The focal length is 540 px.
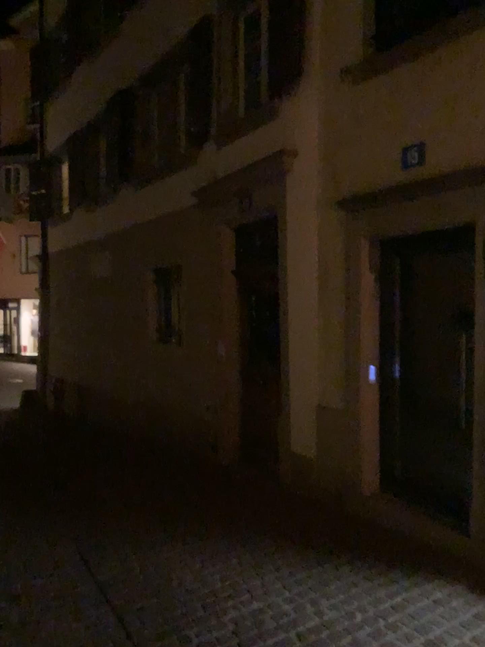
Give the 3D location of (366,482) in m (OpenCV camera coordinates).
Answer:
(0.96, 1.28, 4.18)

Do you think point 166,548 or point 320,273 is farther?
point 320,273

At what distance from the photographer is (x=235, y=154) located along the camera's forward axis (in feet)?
15.9

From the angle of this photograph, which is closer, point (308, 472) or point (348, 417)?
point (348, 417)

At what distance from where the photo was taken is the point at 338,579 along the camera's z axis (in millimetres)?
3227

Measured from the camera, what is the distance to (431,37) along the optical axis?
11.5 ft

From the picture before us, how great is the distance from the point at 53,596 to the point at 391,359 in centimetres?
273

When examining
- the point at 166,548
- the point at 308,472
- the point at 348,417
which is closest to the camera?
the point at 166,548

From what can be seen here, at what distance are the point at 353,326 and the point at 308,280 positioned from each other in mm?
619

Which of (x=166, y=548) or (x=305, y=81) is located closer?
(x=166, y=548)

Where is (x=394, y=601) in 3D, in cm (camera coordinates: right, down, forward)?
(82, 153, 292)

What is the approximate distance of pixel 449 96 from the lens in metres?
3.42

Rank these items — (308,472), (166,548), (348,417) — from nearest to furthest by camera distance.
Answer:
(166,548) < (348,417) < (308,472)

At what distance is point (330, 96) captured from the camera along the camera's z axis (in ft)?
13.9

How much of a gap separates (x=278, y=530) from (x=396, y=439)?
1.10 metres

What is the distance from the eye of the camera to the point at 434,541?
11.6 ft

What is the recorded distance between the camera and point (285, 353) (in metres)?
4.79

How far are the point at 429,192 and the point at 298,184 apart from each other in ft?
4.39

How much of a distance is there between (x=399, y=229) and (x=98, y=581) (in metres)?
3.05

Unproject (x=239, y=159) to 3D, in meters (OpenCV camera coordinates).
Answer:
(-0.01, -1.39, 4.81)

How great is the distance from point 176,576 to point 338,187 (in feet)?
9.87

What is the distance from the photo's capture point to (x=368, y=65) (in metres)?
3.94

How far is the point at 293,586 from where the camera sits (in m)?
3.17
